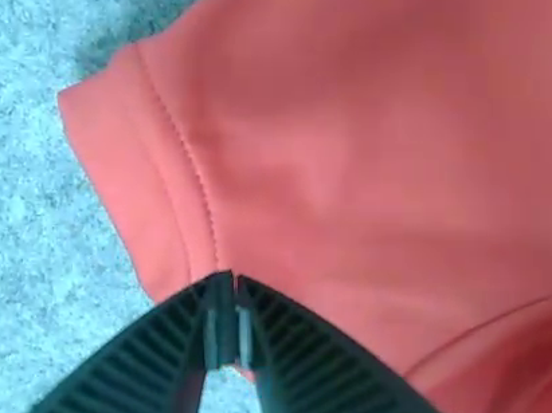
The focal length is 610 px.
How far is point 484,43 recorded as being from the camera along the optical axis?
152mm

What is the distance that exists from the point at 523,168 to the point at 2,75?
144mm

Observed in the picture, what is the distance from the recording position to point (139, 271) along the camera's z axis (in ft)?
0.577

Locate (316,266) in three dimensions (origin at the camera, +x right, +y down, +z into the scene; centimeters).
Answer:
(1.1, 1.7, 17.2)

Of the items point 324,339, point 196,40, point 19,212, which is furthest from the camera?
point 19,212

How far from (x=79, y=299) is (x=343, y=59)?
0.111 metres

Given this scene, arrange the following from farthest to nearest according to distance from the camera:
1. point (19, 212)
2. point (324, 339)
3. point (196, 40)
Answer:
point (19, 212) > point (196, 40) > point (324, 339)

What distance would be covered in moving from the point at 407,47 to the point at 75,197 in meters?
0.104

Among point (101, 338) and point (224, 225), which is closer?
point (224, 225)

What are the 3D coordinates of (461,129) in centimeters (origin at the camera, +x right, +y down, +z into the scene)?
(4.9, -2.0, 16.0)

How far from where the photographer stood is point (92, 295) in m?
0.192

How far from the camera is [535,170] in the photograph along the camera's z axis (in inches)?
6.47

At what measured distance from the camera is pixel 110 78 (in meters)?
0.155

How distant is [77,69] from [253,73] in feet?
0.164

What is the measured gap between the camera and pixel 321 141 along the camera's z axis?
6.25 inches

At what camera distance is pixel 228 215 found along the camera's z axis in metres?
0.165

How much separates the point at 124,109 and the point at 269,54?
0.130 ft

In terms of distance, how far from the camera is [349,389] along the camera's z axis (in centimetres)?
9.4

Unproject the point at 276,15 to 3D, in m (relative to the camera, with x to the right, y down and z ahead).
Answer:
(0.000, -0.047, 0.148)

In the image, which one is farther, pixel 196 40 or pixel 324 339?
pixel 196 40

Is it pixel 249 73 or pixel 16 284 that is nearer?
pixel 249 73

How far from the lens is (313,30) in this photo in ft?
0.492
